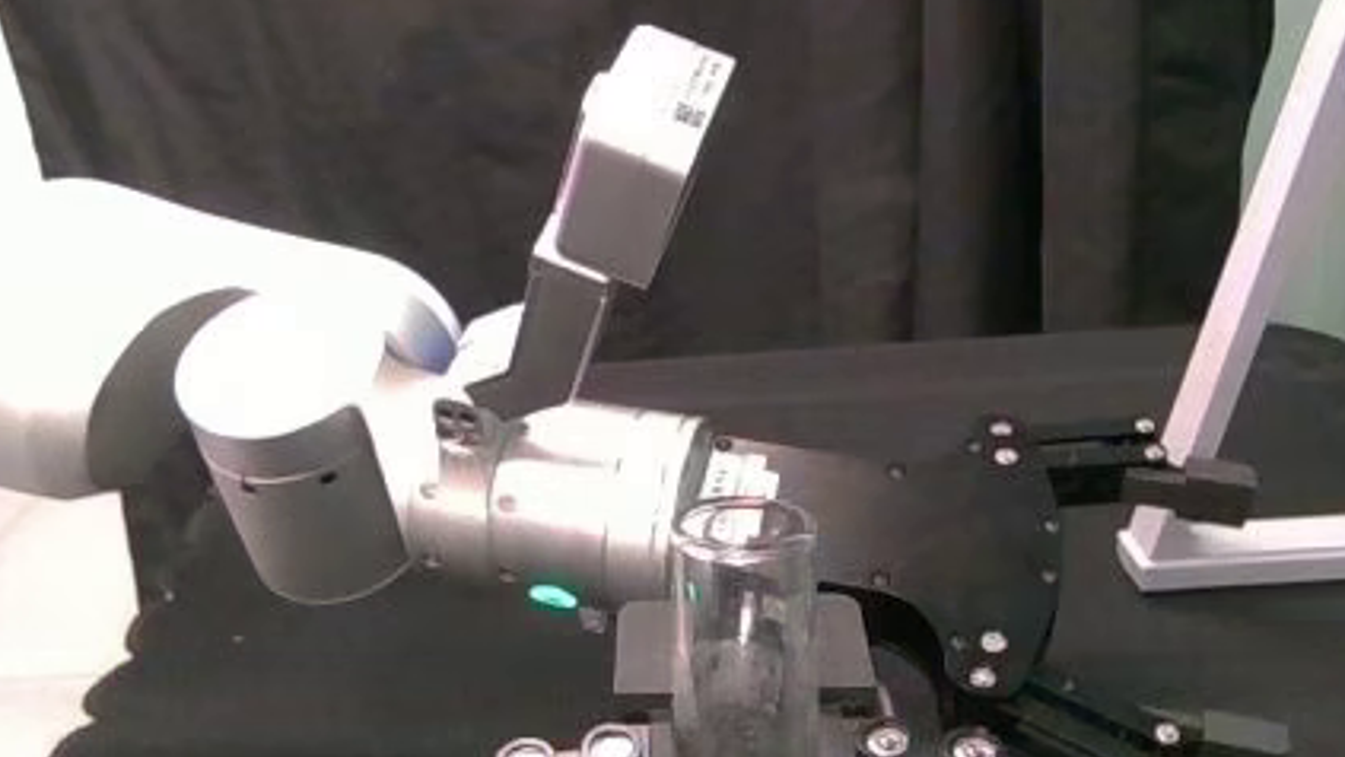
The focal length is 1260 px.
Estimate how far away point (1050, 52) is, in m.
0.847
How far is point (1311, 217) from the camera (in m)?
0.447
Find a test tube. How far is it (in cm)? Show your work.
Position in the image: (748, 694)
Edges: (674, 696), (814, 693)
Apparent size = √((814 − 674)² + (696 − 693)²) = 140 px
Actual size ≈ 1.6 cm
Distance = focal length × actual size ÷ apparent size = 1260 × 1.6 ÷ 140 = 14.4 cm
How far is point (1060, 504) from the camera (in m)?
0.354
